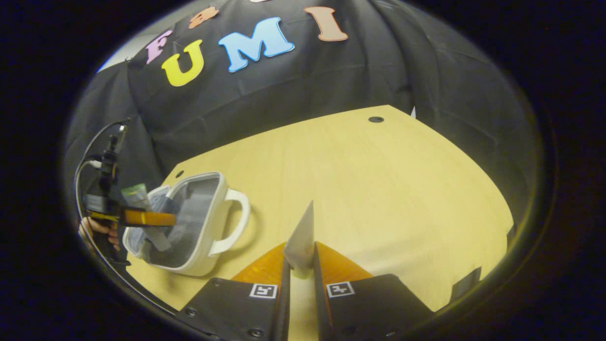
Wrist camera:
Query: Distance, point (x=338, y=174) to point (x=256, y=186)? Report lengths in centimetres.
Result: 19.9 cm
Query: Please verify whether the lens is less than 80 cm from point (x=369, y=129). Answer yes or no.
Result: Yes
Query: Check whether the distance from the camera to point (x=256, y=186) exceeds 51 cm. Answer yes or no.
Result: No
Query: I'd like the distance from the camera to point (x=330, y=125). Report lengths in centimetres.
Result: 55.0 cm
Query: Is point (x=338, y=174) at a shallower depth than point (x=350, y=106)? Answer yes or no.
Result: Yes
Query: Depth of point (x=403, y=217) from the viewer? Report lengths in centimetres.
Result: 21.5 cm
